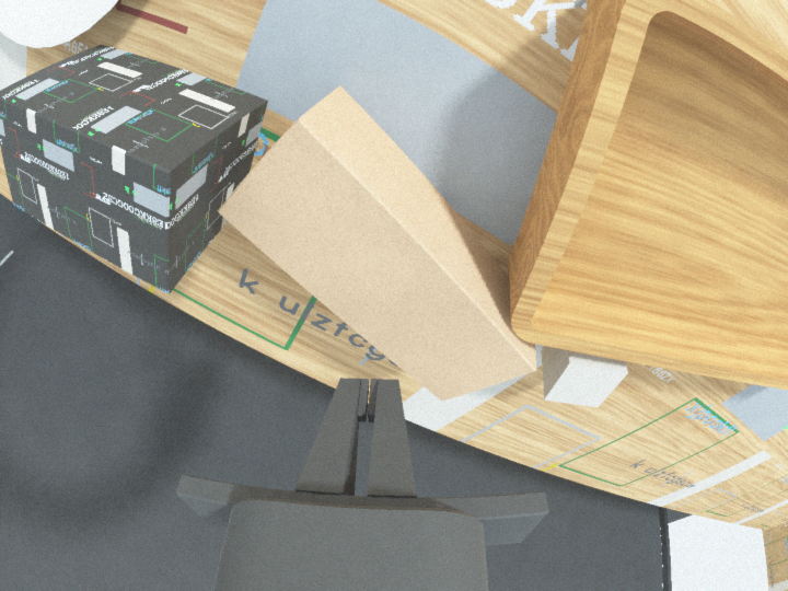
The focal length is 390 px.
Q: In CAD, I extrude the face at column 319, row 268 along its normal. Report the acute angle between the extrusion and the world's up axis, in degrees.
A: 0 deg
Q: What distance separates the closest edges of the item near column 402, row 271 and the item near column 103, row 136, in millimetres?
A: 6 mm
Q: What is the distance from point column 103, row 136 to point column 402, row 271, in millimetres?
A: 119 mm
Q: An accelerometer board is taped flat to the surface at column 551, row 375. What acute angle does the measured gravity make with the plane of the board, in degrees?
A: 0 deg
